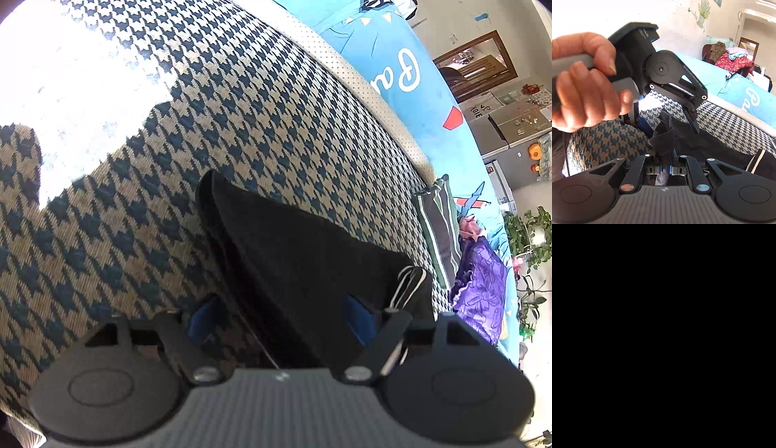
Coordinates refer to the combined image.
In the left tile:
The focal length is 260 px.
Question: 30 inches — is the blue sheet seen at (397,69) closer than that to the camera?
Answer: Yes.

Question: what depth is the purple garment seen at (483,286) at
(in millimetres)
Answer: 463 millimetres.

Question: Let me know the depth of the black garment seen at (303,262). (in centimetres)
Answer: 19.5 centimetres.

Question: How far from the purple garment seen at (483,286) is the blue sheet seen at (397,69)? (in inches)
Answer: 20.1 inches.

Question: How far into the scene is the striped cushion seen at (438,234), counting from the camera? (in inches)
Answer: 16.1 inches.

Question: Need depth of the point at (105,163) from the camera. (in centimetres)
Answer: 13.2 centimetres.

